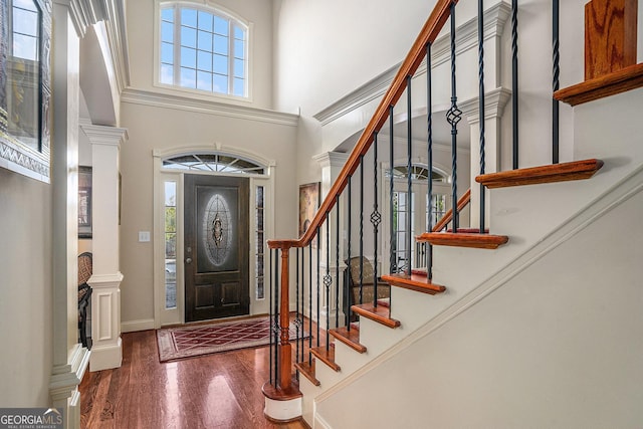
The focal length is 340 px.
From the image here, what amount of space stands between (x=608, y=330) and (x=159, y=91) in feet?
18.0

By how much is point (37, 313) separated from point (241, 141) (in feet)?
13.6

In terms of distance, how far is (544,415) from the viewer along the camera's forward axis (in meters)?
1.03

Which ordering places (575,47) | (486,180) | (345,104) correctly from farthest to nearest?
(345,104)
(575,47)
(486,180)

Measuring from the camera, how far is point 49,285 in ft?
3.67

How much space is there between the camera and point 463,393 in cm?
126

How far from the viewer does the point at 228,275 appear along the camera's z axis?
4.83 m

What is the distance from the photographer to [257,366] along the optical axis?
323cm

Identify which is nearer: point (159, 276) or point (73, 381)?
point (73, 381)

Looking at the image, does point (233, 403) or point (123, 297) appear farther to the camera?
point (123, 297)

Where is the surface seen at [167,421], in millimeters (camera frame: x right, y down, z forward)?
(-1069, 1435, 2342)

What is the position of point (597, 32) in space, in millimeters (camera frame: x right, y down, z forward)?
(759, -500, 929)

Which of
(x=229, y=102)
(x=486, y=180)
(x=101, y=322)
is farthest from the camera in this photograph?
(x=229, y=102)

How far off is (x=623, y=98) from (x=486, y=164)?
1.61 m

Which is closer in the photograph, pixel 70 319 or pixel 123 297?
pixel 70 319

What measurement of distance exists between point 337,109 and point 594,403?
370 cm

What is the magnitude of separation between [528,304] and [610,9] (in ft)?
2.78

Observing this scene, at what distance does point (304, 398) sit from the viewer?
2.27 m

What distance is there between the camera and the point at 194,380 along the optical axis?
2934 millimetres

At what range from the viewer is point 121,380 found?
116 inches

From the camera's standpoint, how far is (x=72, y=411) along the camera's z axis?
123cm

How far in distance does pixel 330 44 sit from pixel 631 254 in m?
4.24

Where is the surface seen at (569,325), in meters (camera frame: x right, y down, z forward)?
(0.71, 0.32, 0.97)
